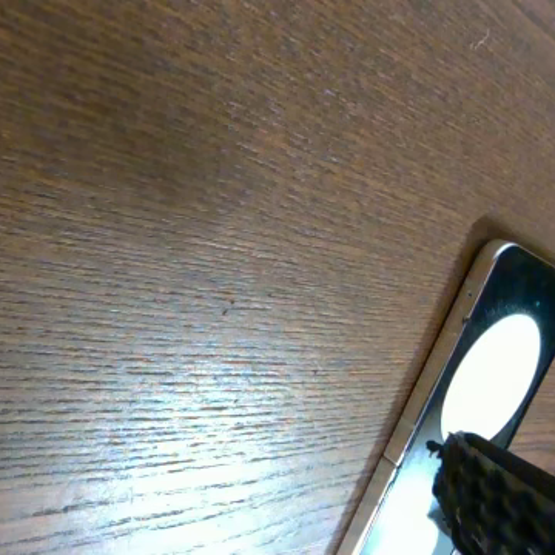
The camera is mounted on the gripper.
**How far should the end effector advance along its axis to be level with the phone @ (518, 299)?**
7.9cm.

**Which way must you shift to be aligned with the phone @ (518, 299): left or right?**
Right.

